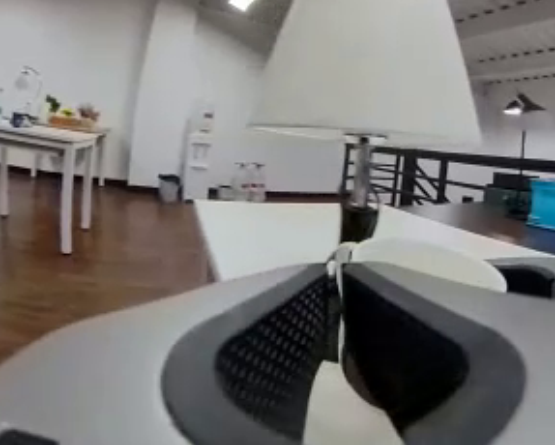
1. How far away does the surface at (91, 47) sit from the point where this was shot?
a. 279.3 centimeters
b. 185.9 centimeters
a. 279.3 centimeters
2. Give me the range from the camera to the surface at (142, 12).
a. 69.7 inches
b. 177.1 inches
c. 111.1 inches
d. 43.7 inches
c. 111.1 inches
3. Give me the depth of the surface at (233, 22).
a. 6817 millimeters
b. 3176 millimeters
b. 3176 millimeters
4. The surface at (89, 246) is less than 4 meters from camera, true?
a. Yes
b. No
a. Yes
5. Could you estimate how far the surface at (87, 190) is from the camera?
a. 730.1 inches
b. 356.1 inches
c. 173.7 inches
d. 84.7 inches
d. 84.7 inches
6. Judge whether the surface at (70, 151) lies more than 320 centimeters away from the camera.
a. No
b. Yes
a. No
